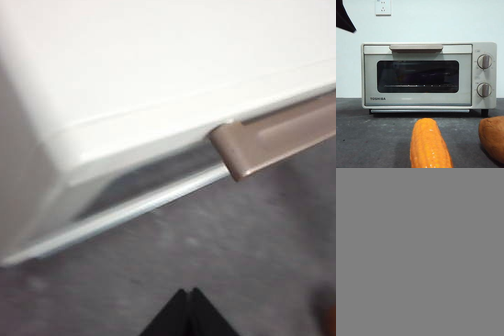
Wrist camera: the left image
fingertips to the oven located at x=165, y=62, full move in tool frame pls
(Unit: inches)
left by 0.4, up by 2.5, forward by 2.8

